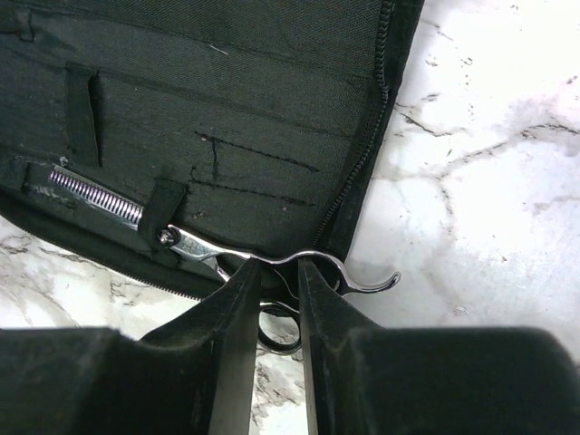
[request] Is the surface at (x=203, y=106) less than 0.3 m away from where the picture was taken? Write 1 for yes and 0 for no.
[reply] 1
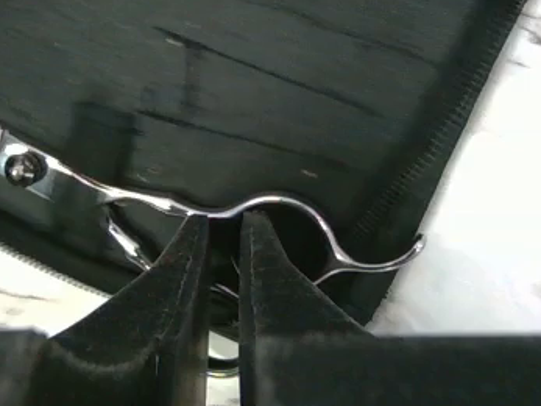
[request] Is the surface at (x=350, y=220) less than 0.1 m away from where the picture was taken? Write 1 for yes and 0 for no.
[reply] 0
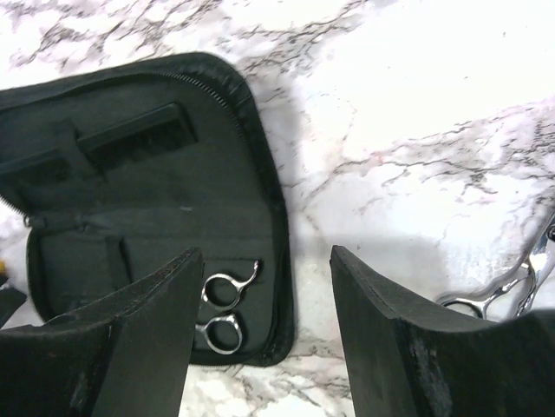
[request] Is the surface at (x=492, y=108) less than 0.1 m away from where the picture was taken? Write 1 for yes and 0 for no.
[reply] 0
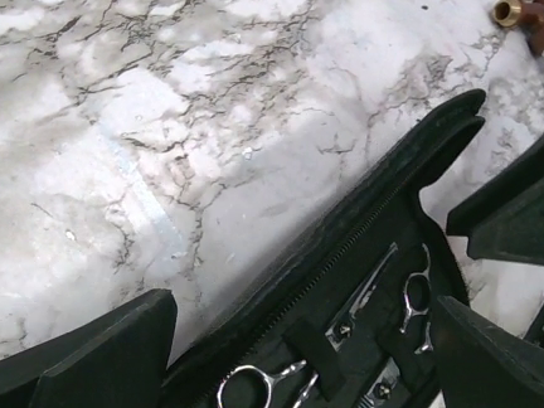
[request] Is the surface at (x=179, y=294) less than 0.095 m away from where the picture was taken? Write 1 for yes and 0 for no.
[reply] 0
